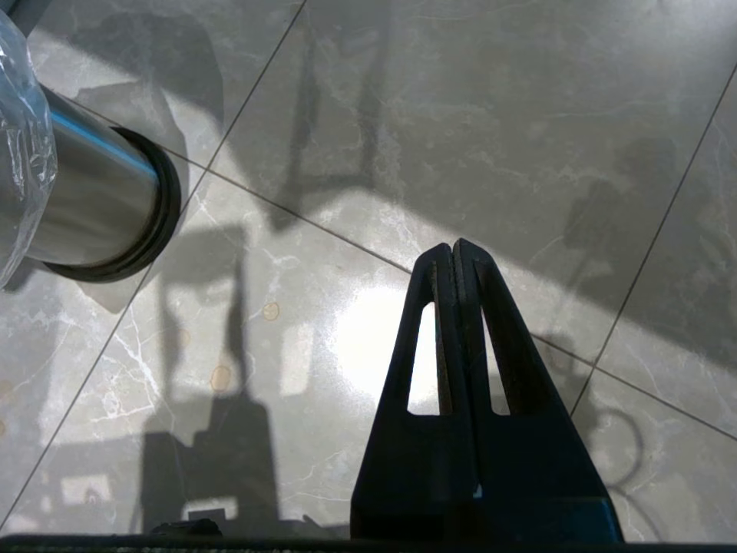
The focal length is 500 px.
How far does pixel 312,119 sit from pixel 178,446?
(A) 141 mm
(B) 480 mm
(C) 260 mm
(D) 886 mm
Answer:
B
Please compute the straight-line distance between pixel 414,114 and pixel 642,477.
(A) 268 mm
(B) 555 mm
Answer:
B
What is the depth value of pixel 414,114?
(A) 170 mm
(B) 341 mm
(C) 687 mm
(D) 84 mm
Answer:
C
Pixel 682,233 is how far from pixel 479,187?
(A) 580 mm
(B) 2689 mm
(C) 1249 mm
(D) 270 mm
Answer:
D
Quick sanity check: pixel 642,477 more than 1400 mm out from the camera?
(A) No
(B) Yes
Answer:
A
